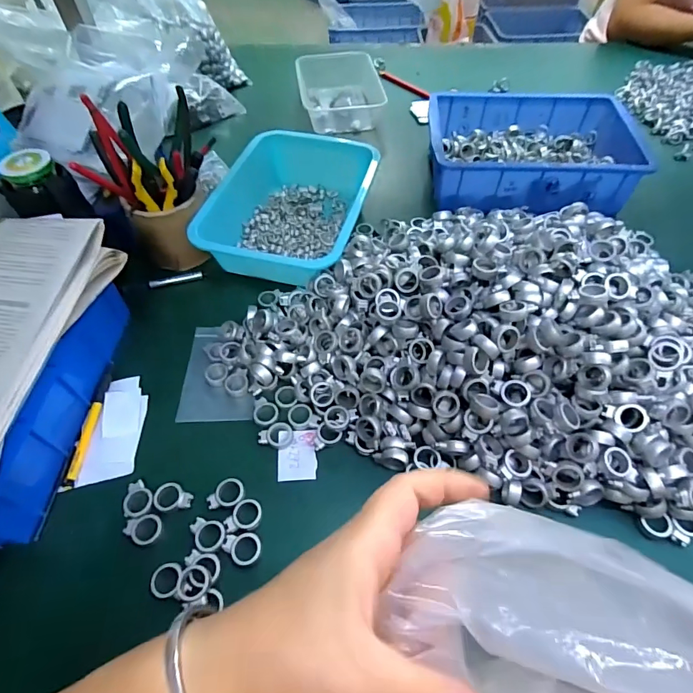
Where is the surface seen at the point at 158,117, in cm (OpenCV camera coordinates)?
(-26.4, -32.1, 59.3)

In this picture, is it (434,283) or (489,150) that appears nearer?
(434,283)

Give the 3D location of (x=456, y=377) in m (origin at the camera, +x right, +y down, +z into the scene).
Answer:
(0.104, 0.029, 0.401)

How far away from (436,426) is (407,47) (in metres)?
0.945

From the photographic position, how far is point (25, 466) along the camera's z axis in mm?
368

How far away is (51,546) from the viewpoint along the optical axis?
0.392 metres

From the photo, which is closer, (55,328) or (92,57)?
(55,328)

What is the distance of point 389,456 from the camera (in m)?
0.404

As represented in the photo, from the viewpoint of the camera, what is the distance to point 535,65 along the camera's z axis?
107.2cm

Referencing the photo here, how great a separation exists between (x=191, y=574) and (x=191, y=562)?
0.010 metres

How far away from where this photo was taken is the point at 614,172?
22.80 inches

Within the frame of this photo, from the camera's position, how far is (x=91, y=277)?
40.4cm

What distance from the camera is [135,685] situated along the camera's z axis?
7.11 inches

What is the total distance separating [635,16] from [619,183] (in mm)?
662

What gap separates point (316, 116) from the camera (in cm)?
77.5

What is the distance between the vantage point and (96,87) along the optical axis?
0.522 meters

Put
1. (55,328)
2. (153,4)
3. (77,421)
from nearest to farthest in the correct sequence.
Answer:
(55,328) → (77,421) → (153,4)

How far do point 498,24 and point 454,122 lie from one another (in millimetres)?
2000

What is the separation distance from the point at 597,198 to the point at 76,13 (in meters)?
0.759

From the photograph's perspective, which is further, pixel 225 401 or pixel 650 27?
pixel 650 27

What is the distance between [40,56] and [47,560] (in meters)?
0.690

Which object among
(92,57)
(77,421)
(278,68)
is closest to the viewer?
(77,421)

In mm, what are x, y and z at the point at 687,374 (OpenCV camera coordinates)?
(317, 26, 394)
